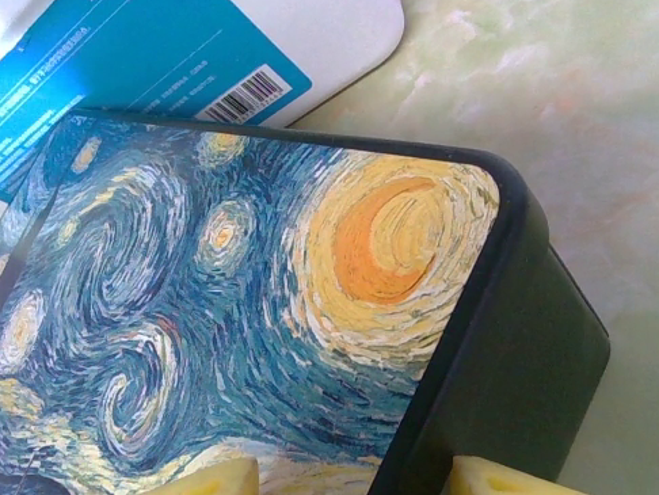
- the painted box at x=247, y=265 camera range (cm): 12.5
- viewer distance to point x=502, y=21 (cm): 22.8
- true distance point x=167, y=105 to the painted box at x=247, y=265 (cm): 16.5
